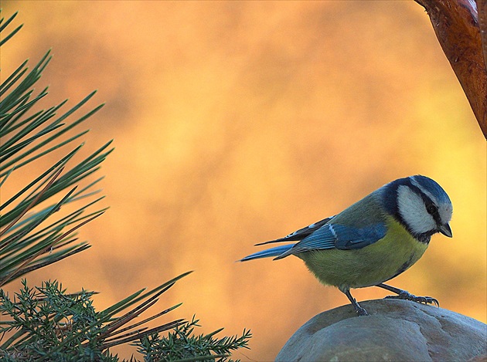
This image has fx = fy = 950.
the depth at the blue tit at (372, 237)?
(A) 0.47 meters
(B) 0.25 meters
Answer:
(A)
the blue tit at (372, 237) how wide
Roughly is fine.
Answer:
0.05 meters.
real length of the blue tit at (372, 237)?
(A) 0.07 meters
(B) 0.11 meters
(C) 0.16 meters
Answer:
(B)
